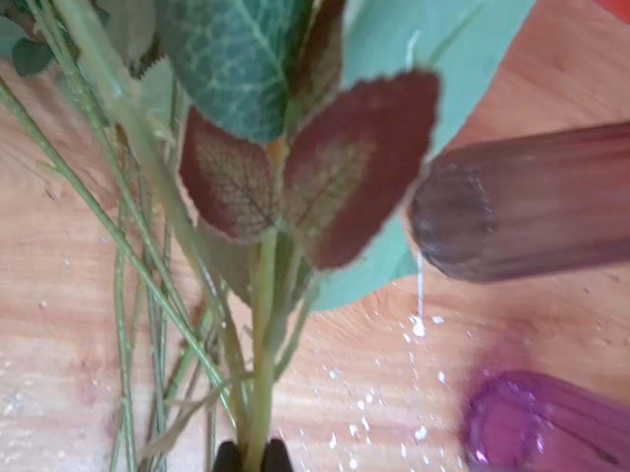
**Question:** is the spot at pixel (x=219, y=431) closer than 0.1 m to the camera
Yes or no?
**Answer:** no

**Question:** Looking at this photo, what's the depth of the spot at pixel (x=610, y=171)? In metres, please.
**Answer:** 0.233 m

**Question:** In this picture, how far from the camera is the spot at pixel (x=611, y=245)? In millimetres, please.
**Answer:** 243 mm

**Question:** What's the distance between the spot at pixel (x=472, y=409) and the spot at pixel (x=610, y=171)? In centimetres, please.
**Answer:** 21.0 cm

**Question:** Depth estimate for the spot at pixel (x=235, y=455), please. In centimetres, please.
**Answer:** 8.3 cm

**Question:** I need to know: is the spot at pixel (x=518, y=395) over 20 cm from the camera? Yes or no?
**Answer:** yes

